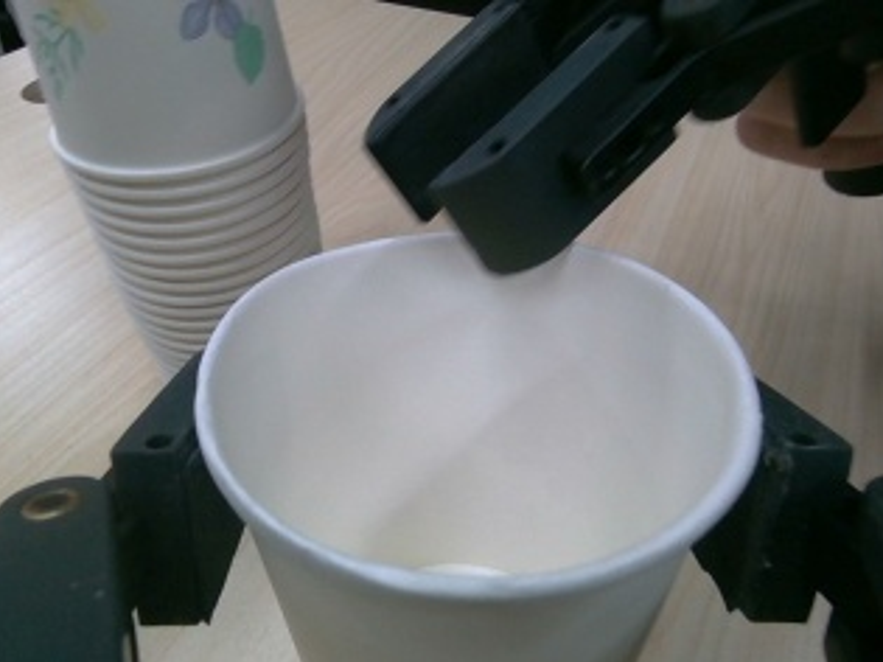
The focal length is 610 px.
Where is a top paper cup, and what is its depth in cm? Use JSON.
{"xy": [166, 79], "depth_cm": 14.3}
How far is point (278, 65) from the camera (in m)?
0.164
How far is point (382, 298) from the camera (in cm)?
9.6
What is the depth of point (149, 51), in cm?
13.8
